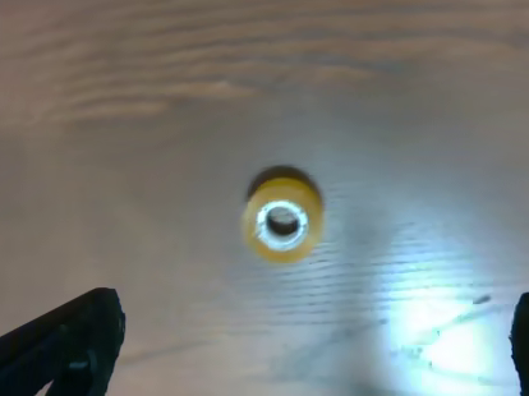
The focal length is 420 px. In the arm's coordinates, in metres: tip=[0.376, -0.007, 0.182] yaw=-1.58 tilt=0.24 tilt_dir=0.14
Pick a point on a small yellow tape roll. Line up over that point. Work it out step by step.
Small yellow tape roll: pixel (281, 213)
Where the gripper would land: (322, 155)
Gap right in the image ≈ -0.029 m
Gap up in the image ≈ -0.042 m
Image right, in the arm's axes = (cos(yaw), sin(yaw)) = (cos(-1.58), sin(-1.58)) = (-0.009, -1.000)
Image up, in the arm's axes = (-sin(yaw), cos(yaw)) = (1.000, -0.009)
Move = gap right · image right + gap up · image up = -0.029 · (-0.009, -1.000) + (-0.042) · (1.000, -0.009) = (-0.042, 0.029) m
Goal = tip + move = (0.376, -0.007) + (-0.042, 0.029) = (0.334, 0.022) m
Distance to move = √((-0.042)² + 0.029²) = 0.051 m
Lined up already (within 0.02 m)? 0.051 ≥ 0.02, so no
